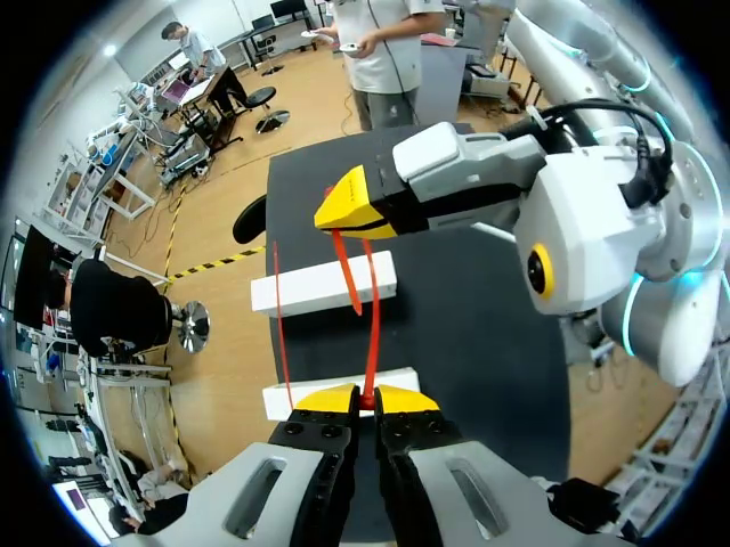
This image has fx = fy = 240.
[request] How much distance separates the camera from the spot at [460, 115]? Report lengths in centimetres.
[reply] around 169.2 cm
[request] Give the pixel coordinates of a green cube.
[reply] This photo doesn't show any green cube.
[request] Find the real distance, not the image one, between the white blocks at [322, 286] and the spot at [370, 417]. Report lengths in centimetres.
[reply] around 29.4 cm
